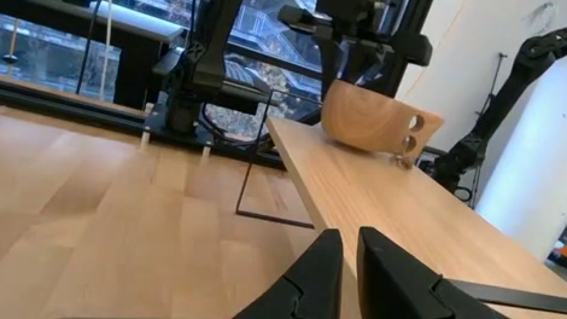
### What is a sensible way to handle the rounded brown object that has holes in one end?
It should be gripped gently but securely and kept steady so that it does not fall.

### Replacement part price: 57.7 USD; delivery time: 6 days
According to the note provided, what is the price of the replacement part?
The replacement part is priced at 57.7 USD.

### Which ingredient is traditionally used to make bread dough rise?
Yeast

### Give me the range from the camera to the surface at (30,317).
It's 29.0 cm away.

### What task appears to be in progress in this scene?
Robotic handling of a wooden cup

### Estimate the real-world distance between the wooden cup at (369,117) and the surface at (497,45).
Straight line: 210.4 cm.

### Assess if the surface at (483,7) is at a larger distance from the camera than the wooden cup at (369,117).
Yes

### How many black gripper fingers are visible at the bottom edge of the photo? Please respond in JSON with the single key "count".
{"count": 2}

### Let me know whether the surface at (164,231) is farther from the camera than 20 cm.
Yes

